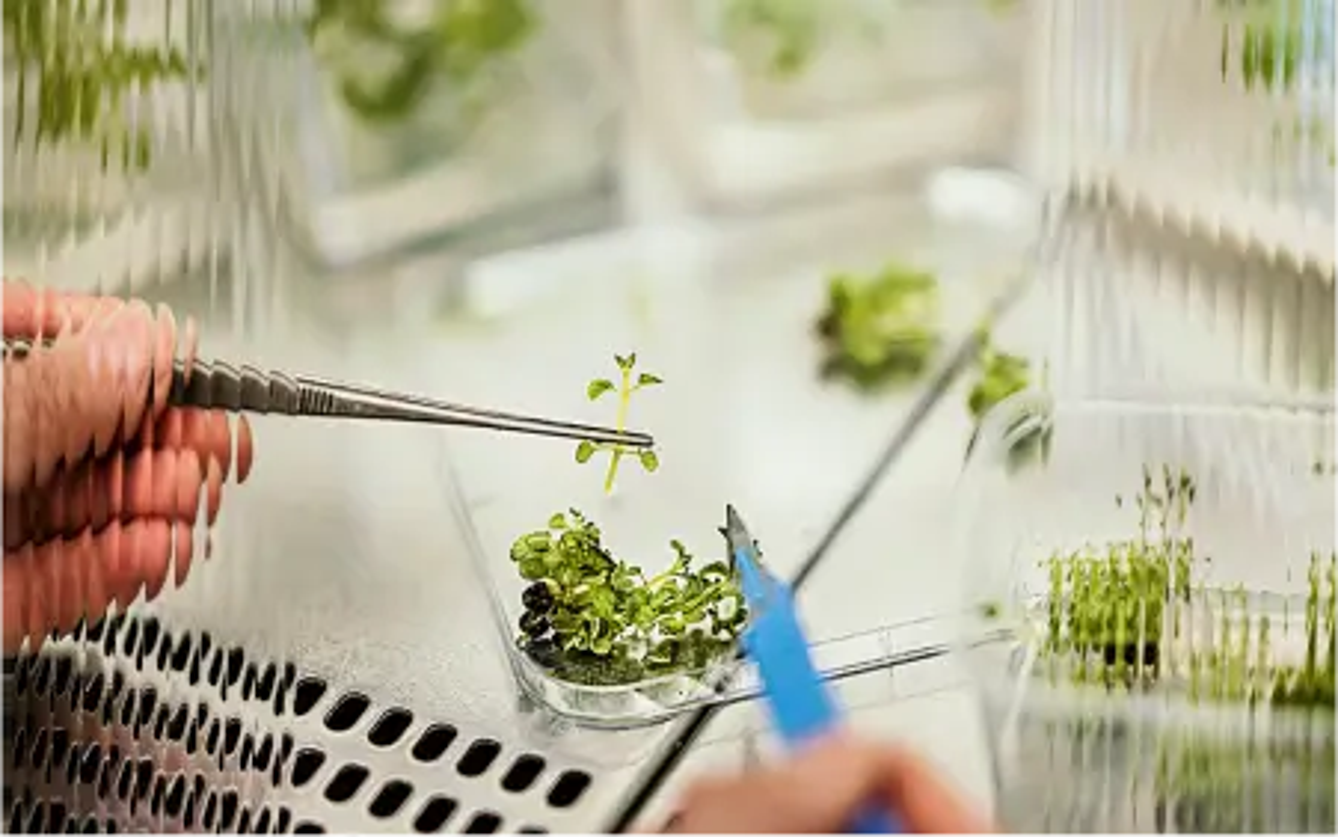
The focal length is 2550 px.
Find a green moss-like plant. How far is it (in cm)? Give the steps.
Position in the image: (882, 327)
Endpoints: (826, 375), (936, 277)
Size in the image = √((936 − 826)² + (375 − 277)²) = 147 px
Real size ≈ 4.5 cm
Depth = focal length × real size / size in the image = 2550 × 4.5 / 147 = 78.1 cm
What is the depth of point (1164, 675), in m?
0.610
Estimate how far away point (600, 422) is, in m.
0.693
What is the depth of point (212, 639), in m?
0.631
